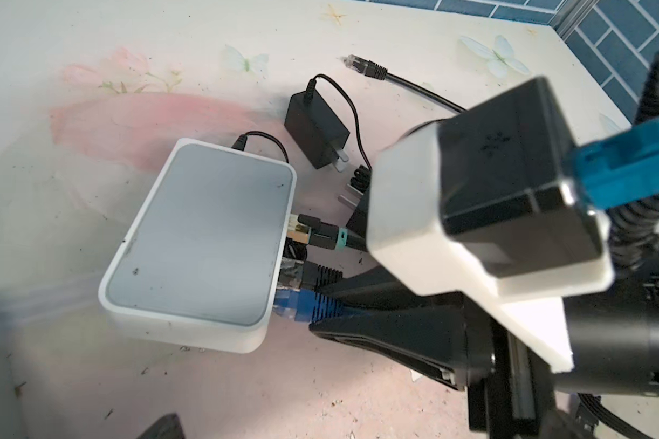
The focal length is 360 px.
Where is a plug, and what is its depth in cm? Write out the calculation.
Position in the image: (314, 125)
Endpoints: (299, 146), (338, 117)
Apparent size = √((338 − 299)² + (146 − 117)²) = 49 px
True size ≈ 4.1 cm
Distance = focal length × true size / apparent size = 360 × 4.1 / 49 = 30.1 cm
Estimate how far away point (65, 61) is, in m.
0.274
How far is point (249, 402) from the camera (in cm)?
20.7
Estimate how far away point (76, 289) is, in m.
0.205
